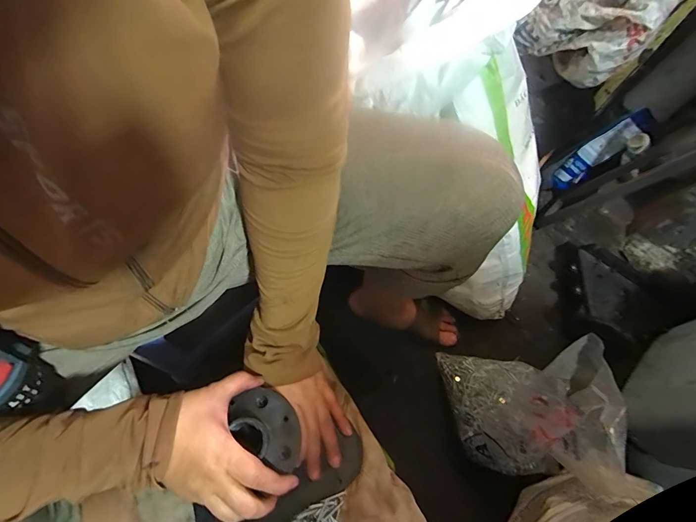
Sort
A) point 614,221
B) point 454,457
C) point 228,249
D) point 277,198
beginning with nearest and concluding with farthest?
point 277,198 → point 228,249 → point 454,457 → point 614,221

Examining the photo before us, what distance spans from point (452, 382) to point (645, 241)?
458mm

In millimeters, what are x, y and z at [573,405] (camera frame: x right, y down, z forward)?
(280, 179, 443)

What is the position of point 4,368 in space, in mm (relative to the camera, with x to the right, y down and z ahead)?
(-243, 76, 252)

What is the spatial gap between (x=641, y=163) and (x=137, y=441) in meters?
0.864

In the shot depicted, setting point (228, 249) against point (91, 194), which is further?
point (228, 249)

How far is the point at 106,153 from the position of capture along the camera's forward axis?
147mm

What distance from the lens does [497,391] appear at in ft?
1.976

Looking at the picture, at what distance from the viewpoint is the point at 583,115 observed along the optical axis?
769 millimetres

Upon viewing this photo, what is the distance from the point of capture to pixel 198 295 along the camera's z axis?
13.94 inches

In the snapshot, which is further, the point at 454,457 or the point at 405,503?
the point at 454,457

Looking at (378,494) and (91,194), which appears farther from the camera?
(378,494)

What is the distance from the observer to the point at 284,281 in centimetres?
34.3

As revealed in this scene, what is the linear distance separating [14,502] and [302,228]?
0.889ft

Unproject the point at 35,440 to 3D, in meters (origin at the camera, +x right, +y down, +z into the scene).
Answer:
(-0.218, 0.125, 0.249)

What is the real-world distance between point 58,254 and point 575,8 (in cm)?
72.7

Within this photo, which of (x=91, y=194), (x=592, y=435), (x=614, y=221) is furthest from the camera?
(x=614, y=221)

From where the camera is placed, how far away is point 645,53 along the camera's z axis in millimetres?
611

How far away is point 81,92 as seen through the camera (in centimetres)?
12.7

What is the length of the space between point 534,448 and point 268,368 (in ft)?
1.216

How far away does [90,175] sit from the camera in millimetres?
149

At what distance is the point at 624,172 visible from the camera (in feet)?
2.247

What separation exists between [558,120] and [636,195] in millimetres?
269
